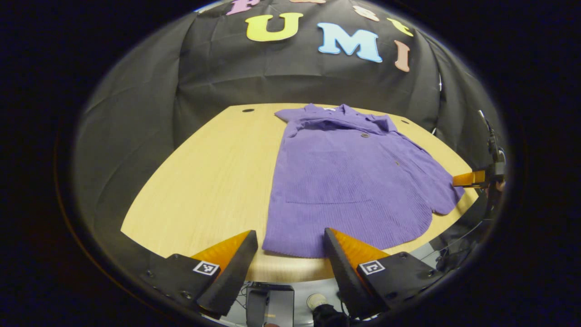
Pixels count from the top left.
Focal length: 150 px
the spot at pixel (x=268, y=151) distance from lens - 32.2 centimeters
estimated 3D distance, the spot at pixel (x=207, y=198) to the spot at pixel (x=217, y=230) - 7.0 centimeters
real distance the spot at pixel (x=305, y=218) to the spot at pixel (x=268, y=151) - 19.5 centimeters
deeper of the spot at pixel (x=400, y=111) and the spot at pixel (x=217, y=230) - The spot at pixel (x=400, y=111)
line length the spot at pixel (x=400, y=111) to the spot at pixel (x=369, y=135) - 72.3 centimeters
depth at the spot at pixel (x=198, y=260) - 6.7 centimeters
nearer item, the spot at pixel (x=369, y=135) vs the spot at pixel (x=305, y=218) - The spot at pixel (x=305, y=218)
